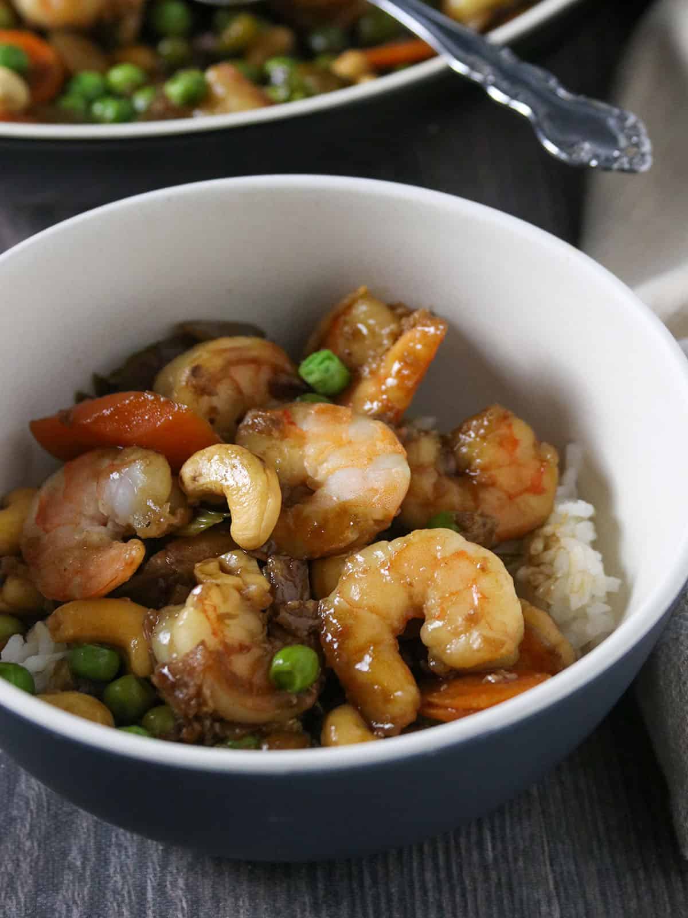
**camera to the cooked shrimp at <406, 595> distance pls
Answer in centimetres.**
31.6 centimetres.

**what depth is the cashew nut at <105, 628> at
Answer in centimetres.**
32.3 centimetres.

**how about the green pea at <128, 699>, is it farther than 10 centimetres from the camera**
Yes.

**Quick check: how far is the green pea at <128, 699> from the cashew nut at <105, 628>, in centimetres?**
1.5 centimetres.

